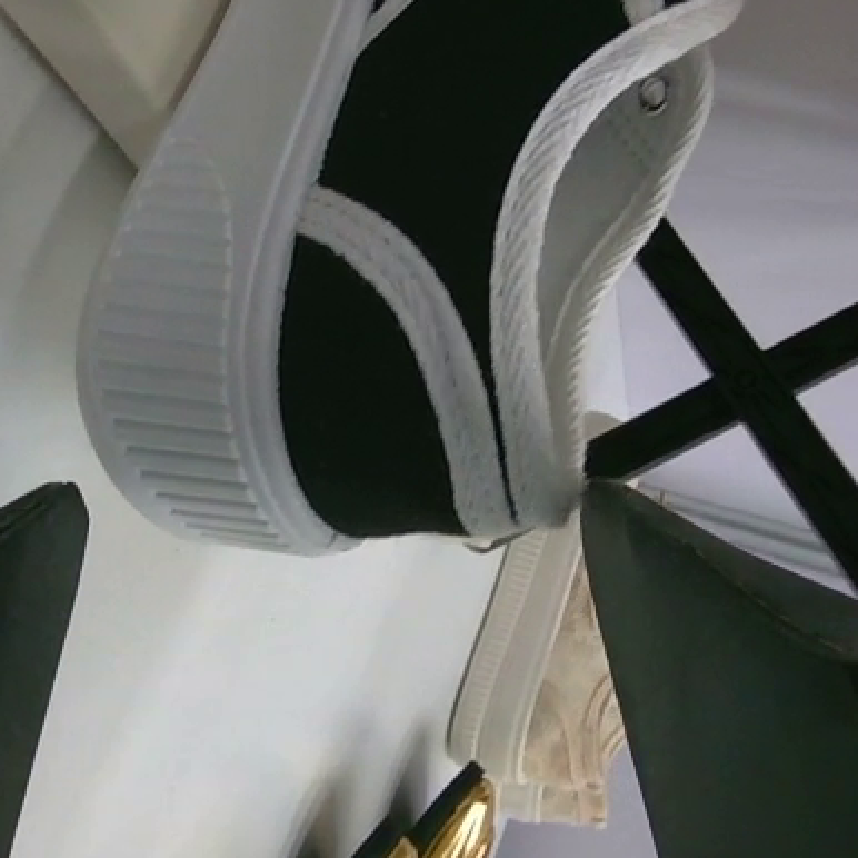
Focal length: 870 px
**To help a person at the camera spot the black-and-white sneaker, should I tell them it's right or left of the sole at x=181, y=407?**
right

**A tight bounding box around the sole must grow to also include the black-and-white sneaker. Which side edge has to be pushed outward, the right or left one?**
right

